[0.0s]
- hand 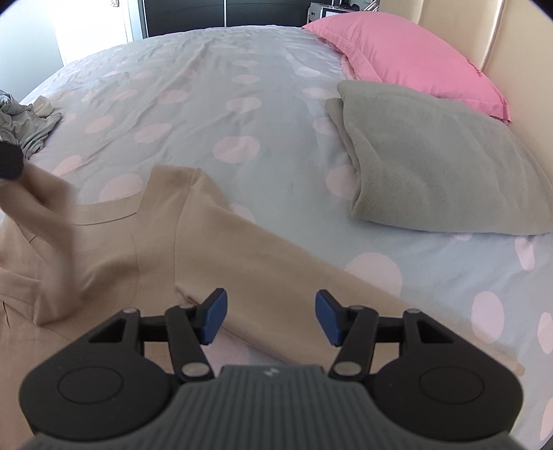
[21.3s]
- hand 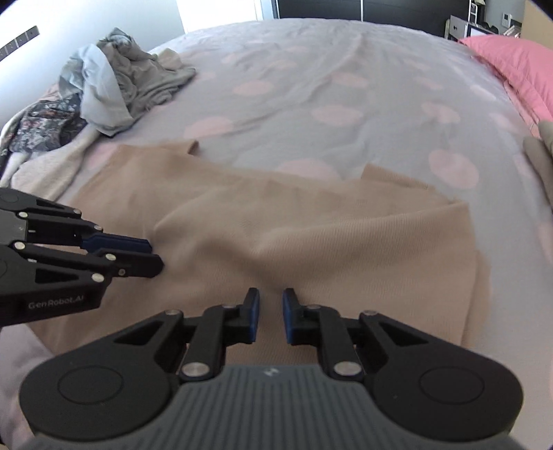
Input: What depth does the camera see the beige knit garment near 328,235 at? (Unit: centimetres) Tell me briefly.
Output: 15.0 cm or so.
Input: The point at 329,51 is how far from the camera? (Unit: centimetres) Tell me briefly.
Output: 54.0 cm, roughly.
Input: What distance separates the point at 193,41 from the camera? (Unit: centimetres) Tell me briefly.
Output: Close to 86.3 cm.
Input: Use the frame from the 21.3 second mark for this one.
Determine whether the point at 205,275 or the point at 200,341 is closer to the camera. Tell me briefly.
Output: The point at 200,341, I think.
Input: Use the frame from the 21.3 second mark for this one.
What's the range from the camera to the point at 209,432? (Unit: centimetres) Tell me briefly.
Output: 3.6 cm from the camera.
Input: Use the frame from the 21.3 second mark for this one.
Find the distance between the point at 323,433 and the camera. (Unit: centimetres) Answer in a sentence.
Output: I'd estimate 3.7 cm.
